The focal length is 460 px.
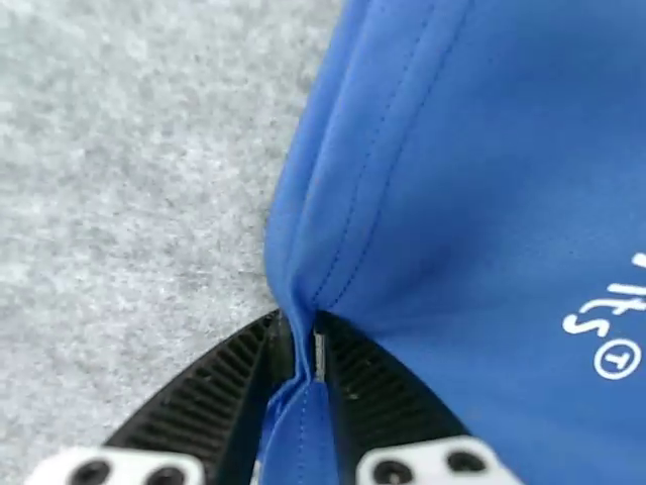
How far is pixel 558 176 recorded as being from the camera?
0.116 m

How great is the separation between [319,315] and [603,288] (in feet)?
0.250

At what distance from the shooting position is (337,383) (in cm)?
9.4

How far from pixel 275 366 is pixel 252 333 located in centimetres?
1.1

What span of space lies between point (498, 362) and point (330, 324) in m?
0.052

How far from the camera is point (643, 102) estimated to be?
0.354 ft

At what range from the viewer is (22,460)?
0.446 feet

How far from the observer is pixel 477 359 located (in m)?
0.130

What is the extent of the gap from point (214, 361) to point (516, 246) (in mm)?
82

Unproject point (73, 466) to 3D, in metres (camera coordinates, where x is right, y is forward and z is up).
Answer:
(-0.037, 0.071, -0.035)

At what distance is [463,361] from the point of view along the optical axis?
13.0 centimetres

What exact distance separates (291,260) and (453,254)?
0.143 feet

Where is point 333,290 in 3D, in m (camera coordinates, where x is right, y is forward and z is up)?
(0.006, 0.120, -0.014)

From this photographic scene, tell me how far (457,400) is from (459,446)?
2.34 inches

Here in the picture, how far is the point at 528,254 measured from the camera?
0.122 metres

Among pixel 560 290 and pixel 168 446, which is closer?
pixel 168 446

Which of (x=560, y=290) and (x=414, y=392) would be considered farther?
(x=560, y=290)

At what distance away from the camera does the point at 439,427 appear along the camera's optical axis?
82 mm

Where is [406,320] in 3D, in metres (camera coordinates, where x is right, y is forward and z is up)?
(0.026, 0.128, -0.023)

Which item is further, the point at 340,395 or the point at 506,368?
the point at 506,368

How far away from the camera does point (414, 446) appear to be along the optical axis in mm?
79
